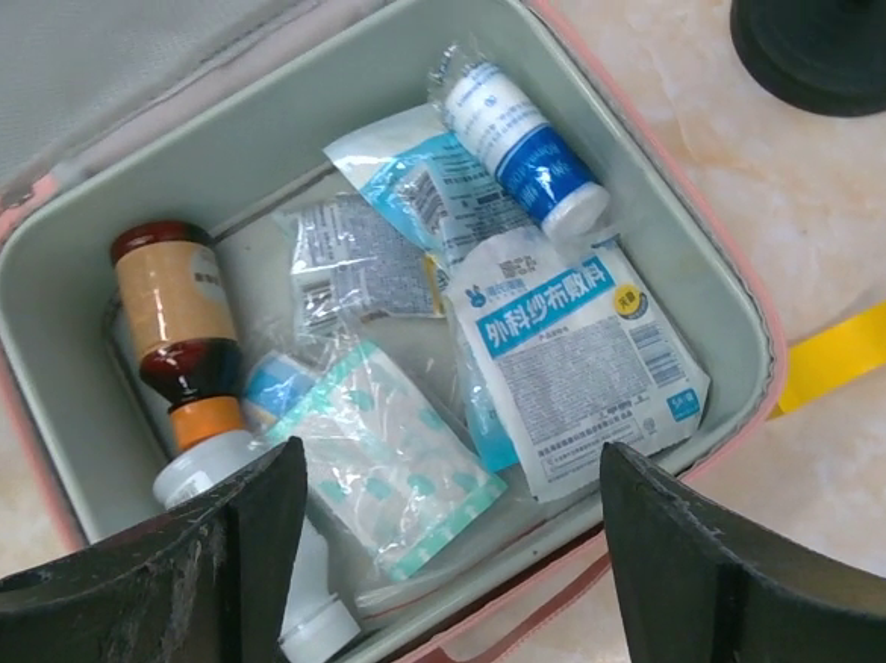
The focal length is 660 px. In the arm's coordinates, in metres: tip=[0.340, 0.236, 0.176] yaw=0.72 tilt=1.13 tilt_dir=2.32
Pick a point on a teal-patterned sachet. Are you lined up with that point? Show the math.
Teal-patterned sachet: pixel (380, 460)
Where the gripper would land if lowered vertically: (472, 496)
Offset right in the picture ≈ -0.039 m
Offset up in the picture ≈ 0.015 m
Picture right, in the arm's axes = (cos(yaw), sin(yaw)) = (cos(0.72), sin(0.72)) = (0.752, 0.659)
Picture up, in the arm's axes = (-sin(yaw), cos(yaw)) = (-0.659, 0.752)
Move = offset right * picture right + offset up * picture up = -0.039 * (0.752, 0.659) + 0.015 * (-0.659, 0.752) = (-0.039, -0.014) m
Goal = tip + move = (0.340, 0.236) + (-0.039, -0.014) = (0.301, 0.222) m
Distance to move = sqrt((-0.039)^2 + (-0.014)^2) = 0.041 m
Lined up (within 0.02 m)? 0.041 >= 0.02, so no
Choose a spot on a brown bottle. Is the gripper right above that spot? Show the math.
Brown bottle: pixel (173, 326)
Where the gripper would land if lowered vertically: (472, 496)
Offset right in the picture ≈ -0.126 m
Offset up in the picture ≈ 0.070 m
Picture right, in the arm's axes = (cos(yaw), sin(yaw)) = (cos(0.72), sin(0.72)) = (0.752, 0.659)
Picture up, in the arm's axes = (-sin(yaw), cos(yaw)) = (-0.659, 0.752)
Move = offset right * picture right + offset up * picture up = -0.126 * (0.752, 0.659) + 0.070 * (-0.659, 0.752) = (-0.141, -0.030) m
Goal = tip + move = (0.340, 0.236) + (-0.141, -0.030) = (0.199, 0.206) m
Distance to move = sqrt((-0.141)^2 + (-0.030)^2) = 0.144 m
Lined up (within 0.02 m)? 0.144 >= 0.02, so no
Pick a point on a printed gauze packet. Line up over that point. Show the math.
Printed gauze packet: pixel (577, 364)
Where the gripper would land if lowered vertically: (472, 496)
Offset right in the picture ≈ 0.043 m
Offset up in the picture ≈ 0.052 m
Picture right, in the arm's axes = (cos(yaw), sin(yaw)) = (cos(0.72), sin(0.72)) = (0.752, 0.659)
Picture up, in the arm's axes = (-sin(yaw), cos(yaw)) = (-0.659, 0.752)
Move = offset right * picture right + offset up * picture up = 0.043 * (0.752, 0.659) + 0.052 * (-0.659, 0.752) = (-0.002, 0.067) m
Goal = tip + move = (0.340, 0.236) + (-0.002, 0.067) = (0.338, 0.303) m
Distance to move = sqrt((-0.002)^2 + 0.067^2) = 0.067 m
Lined up before moving (within 0.02 m)? 0.067 >= 0.02, so no
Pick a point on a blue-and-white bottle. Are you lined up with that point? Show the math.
Blue-and-white bottle: pixel (524, 144)
Where the gripper would land if lowered vertically: (472, 496)
Offset right in the picture ≈ 0.022 m
Offset up in the picture ≈ 0.140 m
Picture right, in the arm's axes = (cos(yaw), sin(yaw)) = (cos(0.72), sin(0.72)) = (0.752, 0.659)
Picture up, in the arm's axes = (-sin(yaw), cos(yaw)) = (-0.659, 0.752)
Move = offset right * picture right + offset up * picture up = 0.022 * (0.752, 0.659) + 0.140 * (-0.659, 0.752) = (-0.076, 0.120) m
Goal = tip + move = (0.340, 0.236) + (-0.076, 0.120) = (0.264, 0.356) m
Distance to move = sqrt((-0.076)^2 + 0.120^2) = 0.142 m
Lined up (within 0.02 m)? 0.142 >= 0.02, so no
